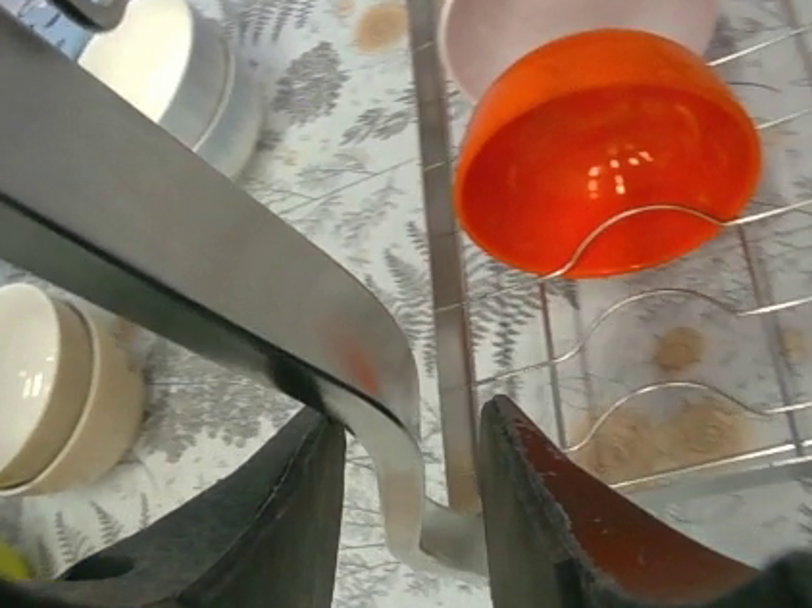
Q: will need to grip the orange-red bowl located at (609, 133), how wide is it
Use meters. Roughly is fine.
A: The orange-red bowl located at (609, 133): about 0.10 meters.
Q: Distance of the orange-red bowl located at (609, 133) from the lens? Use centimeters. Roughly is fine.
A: Somewhere near 31 centimeters.
